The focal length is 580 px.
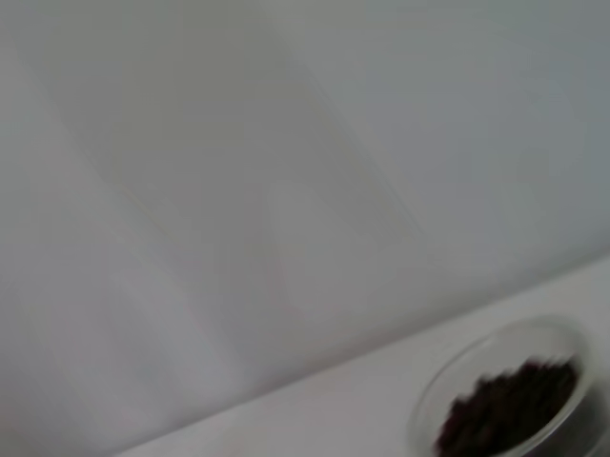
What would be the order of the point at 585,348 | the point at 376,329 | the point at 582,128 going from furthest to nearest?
the point at 376,329, the point at 582,128, the point at 585,348

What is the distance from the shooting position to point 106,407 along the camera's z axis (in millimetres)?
783

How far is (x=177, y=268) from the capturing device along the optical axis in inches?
24.33

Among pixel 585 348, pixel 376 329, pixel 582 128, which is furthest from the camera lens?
pixel 376 329

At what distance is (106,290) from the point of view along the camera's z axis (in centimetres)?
66.9

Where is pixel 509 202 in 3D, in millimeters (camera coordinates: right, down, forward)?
(160, -22, 468)

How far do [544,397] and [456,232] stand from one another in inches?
9.97

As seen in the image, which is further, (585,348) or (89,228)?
(89,228)

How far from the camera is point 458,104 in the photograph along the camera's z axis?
0.44 metres

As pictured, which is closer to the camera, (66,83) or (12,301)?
(66,83)

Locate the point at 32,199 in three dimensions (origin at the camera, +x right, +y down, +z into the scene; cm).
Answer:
(-30.1, -3.3, 62.9)

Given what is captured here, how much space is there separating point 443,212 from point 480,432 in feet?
0.84

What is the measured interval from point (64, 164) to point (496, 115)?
41.9 cm

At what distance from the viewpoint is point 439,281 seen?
20.68 inches

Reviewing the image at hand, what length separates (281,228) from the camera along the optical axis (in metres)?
0.55

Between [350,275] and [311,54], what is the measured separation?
0.688ft

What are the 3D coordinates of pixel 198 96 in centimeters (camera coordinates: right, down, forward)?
(-9.8, -11.7, 50.6)

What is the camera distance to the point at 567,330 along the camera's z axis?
0.26m

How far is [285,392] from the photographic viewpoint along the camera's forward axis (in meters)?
0.62

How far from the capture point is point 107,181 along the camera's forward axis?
1.922 feet

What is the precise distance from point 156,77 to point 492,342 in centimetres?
37.0

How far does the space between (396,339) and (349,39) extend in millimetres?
291
